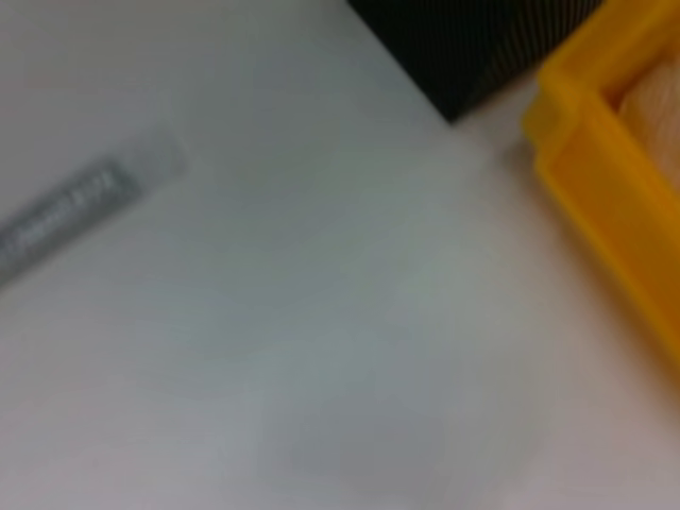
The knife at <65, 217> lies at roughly 8.8 inches from the camera.
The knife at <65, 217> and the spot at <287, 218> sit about 3.0 inches from each other.
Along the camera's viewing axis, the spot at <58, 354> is 8.5 inches out.
